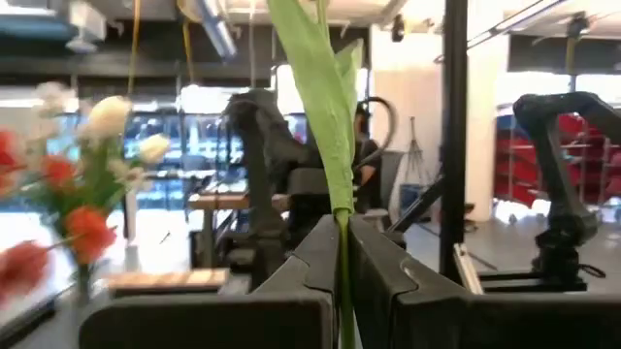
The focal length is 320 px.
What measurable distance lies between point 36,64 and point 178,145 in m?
2.101

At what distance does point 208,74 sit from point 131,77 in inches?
39.10

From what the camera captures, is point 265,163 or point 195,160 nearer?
point 265,163

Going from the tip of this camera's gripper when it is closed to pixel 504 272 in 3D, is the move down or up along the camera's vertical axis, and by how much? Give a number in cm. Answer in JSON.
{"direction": "down", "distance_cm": 18.2}

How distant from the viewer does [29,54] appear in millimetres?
3961

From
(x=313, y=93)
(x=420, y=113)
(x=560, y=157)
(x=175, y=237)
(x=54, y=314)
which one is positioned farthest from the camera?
(x=420, y=113)

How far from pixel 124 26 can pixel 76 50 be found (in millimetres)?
689

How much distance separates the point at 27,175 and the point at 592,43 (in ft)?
20.442

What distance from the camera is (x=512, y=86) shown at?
14.773ft

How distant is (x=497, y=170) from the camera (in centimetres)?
423.2

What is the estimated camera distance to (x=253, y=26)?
4282 mm

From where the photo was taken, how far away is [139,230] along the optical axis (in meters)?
3.693

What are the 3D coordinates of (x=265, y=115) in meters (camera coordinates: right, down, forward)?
(-0.081, -0.104, 0.530)

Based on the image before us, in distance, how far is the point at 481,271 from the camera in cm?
66.2

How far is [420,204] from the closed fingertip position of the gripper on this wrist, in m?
0.517

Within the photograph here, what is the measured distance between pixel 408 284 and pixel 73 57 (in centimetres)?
532.5

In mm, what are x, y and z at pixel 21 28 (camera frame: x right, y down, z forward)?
(-3441, -1759, 3676)

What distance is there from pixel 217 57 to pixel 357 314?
463.9 centimetres

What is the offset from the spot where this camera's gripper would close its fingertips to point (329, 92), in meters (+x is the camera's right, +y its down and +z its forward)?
(-0.005, -0.049, 0.000)

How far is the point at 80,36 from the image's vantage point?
3785mm

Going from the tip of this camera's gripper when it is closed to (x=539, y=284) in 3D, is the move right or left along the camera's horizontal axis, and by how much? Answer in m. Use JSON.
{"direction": "right", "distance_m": 0.431}

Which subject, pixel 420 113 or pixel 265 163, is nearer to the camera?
pixel 265 163

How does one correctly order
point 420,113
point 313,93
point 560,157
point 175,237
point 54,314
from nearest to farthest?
point 313,93 → point 54,314 → point 560,157 → point 175,237 → point 420,113

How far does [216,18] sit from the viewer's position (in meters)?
2.987

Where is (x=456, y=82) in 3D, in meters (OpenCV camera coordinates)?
(0.257, -0.171, 0.563)

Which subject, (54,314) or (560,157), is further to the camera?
(560,157)

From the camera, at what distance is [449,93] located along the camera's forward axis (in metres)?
0.568
